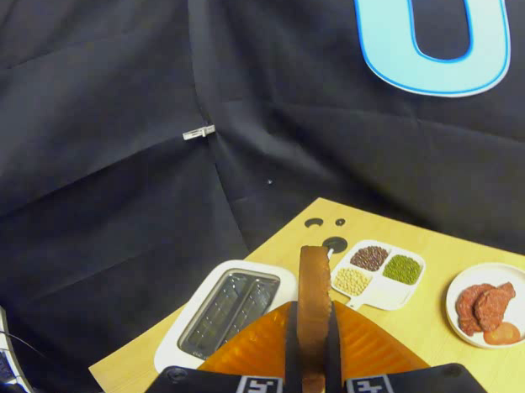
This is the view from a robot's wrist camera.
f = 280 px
If I'm looking through this camera, how far away is the bread slice located at (313, 292), in centimeters? -> about 12 centimeters
How far does the spot at pixel (378, 14) lie from the point of view of this shot, in centimeters? -> about 38 centimeters
From the camera's point of view, is the empty toaster located at (226, 311) or the spot at pixel (154, 70) farther away? -> the spot at pixel (154, 70)
What's the distance from my viewpoint to the spot at pixel (122, 235), in centimeters? -> about 73 centimeters
Please give distance of the spot at pixel (190, 38) from the spot at pixel (193, 152). Measure in centimeters. -> about 44 centimeters
Guess how far the spot at pixel (190, 38) is from the lens. Measure in centimeters. -> about 73 centimeters
Estimate the camera's range to the spot at pixel (193, 152). Measure in centimeters. -> about 86 centimeters
Is it the spot at pixel (331, 19) or the spot at pixel (250, 174) that's farther from the camera? -> the spot at pixel (250, 174)
